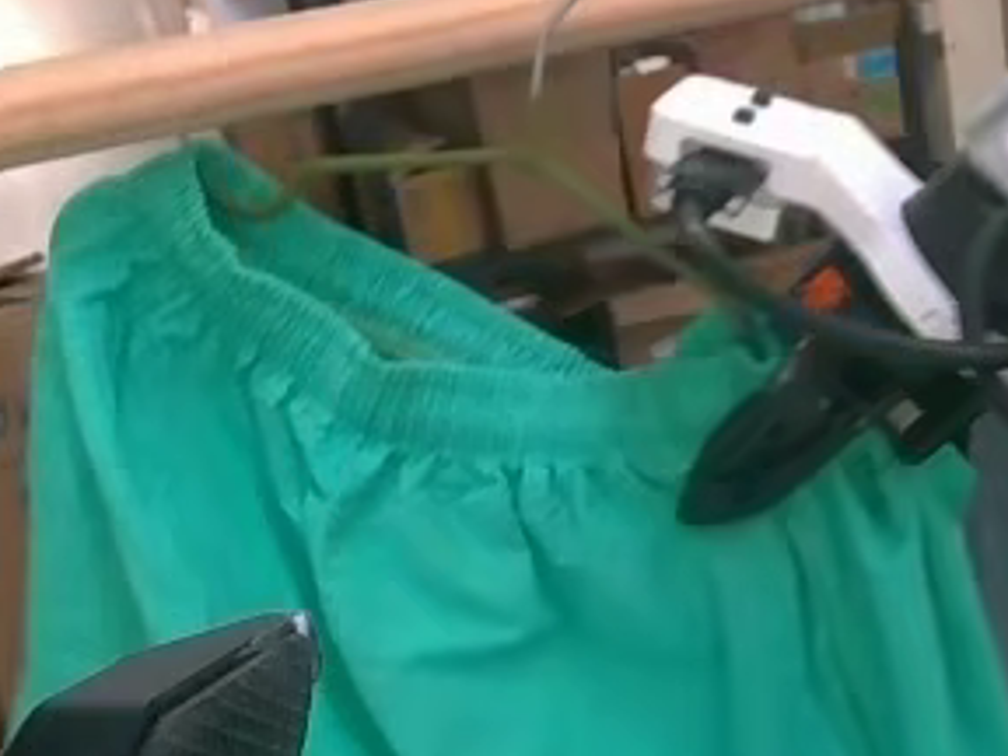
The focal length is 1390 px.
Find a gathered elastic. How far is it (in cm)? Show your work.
Location: (306, 306)
Edges: (69, 206), (697, 447)
Size in pixels = sqrt((697 - 69)**2 + (447 - 206)**2) = 673 px
Physical size ~ 19.4 cm
Distance from the camera = focal length * physical size / size in pixels = 1390 * 19.4 / 673 = 40.1 cm
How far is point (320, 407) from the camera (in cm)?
40.2
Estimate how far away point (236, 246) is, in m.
0.410
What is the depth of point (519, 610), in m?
0.409
